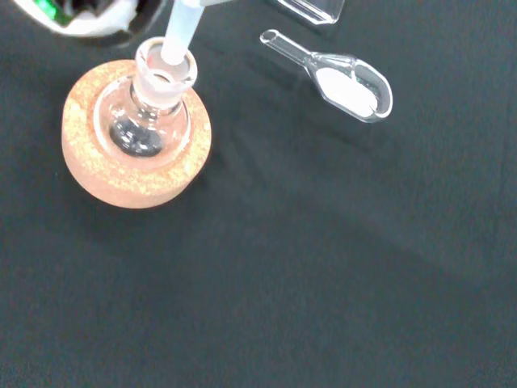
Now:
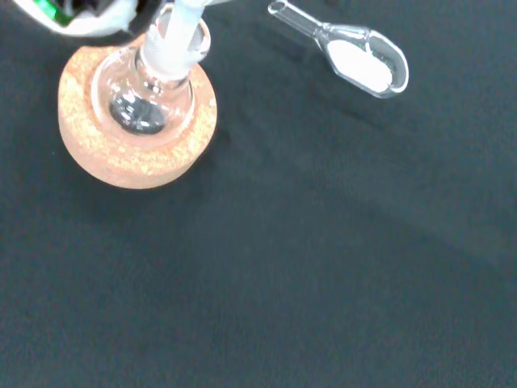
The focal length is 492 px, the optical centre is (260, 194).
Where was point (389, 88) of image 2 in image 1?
[374, 113]
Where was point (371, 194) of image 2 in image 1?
[358, 214]
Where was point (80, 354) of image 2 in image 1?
[79, 367]
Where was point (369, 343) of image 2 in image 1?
[356, 357]
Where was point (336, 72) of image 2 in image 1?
[324, 98]
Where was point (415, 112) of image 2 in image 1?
[399, 136]
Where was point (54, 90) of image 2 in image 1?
[58, 116]
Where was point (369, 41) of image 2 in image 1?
[355, 69]
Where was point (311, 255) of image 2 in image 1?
[300, 272]
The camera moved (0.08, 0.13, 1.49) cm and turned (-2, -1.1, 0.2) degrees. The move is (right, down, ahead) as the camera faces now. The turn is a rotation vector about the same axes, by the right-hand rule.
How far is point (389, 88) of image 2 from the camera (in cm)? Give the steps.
Same point in image 1: (374, 113)
Lens distortion: small
Corrected for the turn = (374, 113) rotated by (2, 1.1, -0.2) degrees = (384, 94)
Parallax in y = 94 - 88 = 6 px, too small to triangulate
Depth ≈ 34.1 cm
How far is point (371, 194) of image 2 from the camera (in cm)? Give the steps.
Same point in image 1: (358, 214)
Lens distortion: small
Corrected for the turn = (358, 214) rotated by (2, 1.1, -0.2) degrees = (368, 197)
Parallax in x = 368 - 371 = -3 px, too small to triangulate
Depth ≈ 32.4 cm
